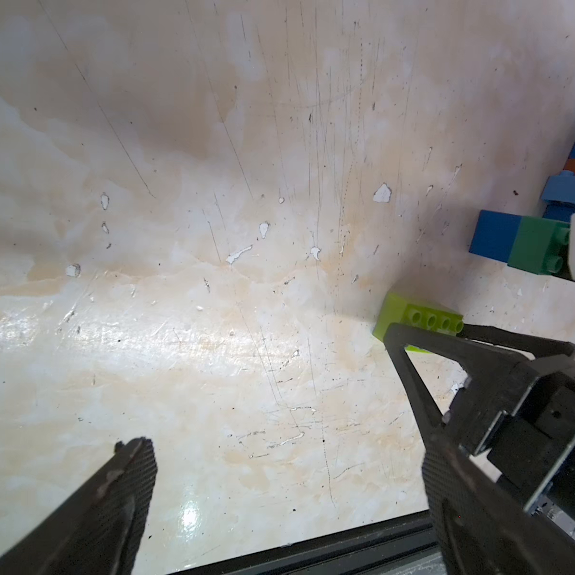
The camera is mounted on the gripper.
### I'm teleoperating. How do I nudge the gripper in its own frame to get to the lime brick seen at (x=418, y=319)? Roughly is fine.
Right by 90 mm, down by 34 mm, forward by 119 mm

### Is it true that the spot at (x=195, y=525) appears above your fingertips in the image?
No

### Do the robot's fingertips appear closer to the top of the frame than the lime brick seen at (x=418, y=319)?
No

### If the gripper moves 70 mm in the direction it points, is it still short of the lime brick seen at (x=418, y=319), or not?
Yes

